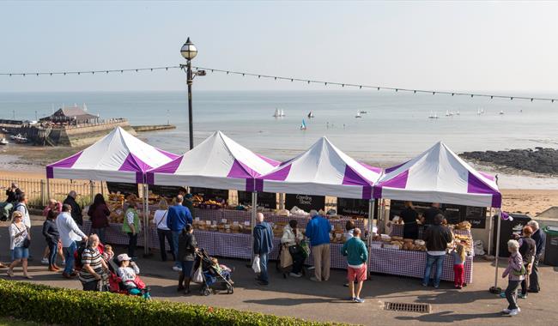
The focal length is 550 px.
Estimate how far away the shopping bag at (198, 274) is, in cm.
982.0
